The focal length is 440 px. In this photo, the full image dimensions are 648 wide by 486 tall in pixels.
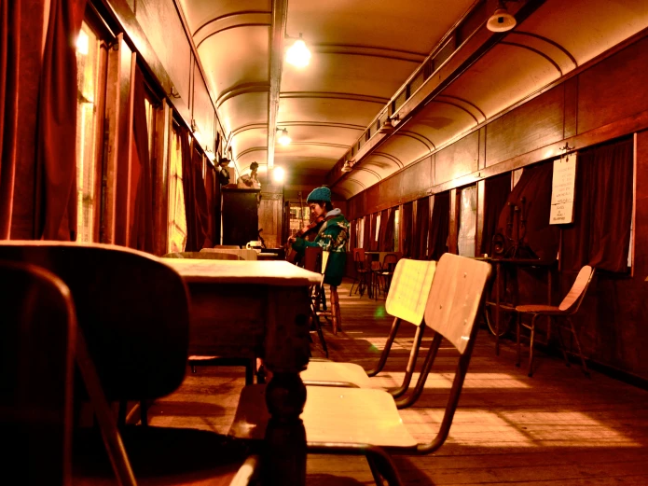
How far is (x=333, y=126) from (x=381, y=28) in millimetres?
4343

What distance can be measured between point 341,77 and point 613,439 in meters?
5.88

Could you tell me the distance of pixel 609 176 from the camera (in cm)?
418

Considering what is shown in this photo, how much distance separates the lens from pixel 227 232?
312 inches

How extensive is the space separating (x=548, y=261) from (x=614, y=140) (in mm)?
1432

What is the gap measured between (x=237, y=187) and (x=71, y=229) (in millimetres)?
5991

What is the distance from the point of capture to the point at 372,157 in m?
11.0

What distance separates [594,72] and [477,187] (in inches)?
104

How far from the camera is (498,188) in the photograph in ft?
20.9

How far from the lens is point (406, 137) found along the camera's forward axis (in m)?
8.90

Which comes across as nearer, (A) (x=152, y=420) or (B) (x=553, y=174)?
(A) (x=152, y=420)

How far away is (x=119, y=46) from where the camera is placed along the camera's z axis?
114 inches

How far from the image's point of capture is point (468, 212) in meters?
7.36

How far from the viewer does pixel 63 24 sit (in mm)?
2034

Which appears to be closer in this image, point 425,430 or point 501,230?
point 425,430

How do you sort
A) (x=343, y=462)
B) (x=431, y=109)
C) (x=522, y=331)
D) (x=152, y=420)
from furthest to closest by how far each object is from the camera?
(x=431, y=109) → (x=522, y=331) → (x=152, y=420) → (x=343, y=462)

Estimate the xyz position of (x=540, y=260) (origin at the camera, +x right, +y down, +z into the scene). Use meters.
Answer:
(2.44, 0.20, 4.87)

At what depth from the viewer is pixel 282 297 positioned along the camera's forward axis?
1097mm

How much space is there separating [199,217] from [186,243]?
48cm

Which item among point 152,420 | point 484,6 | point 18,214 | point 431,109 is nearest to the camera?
point 18,214

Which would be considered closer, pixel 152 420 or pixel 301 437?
pixel 301 437

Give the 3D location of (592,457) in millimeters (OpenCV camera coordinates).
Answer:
(1454, 1161, 2334)

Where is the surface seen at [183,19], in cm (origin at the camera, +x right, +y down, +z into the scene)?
(-146, -233, 460)
